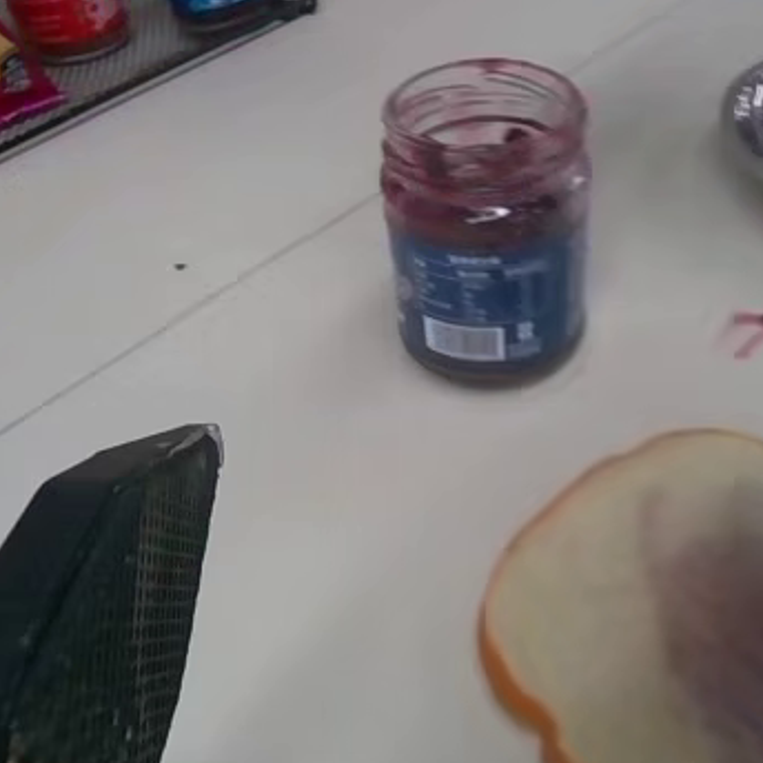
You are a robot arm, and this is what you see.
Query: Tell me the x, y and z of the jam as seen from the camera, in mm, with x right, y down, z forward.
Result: (9, -57, 225)
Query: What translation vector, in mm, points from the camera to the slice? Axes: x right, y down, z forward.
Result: (49, 56, 190)
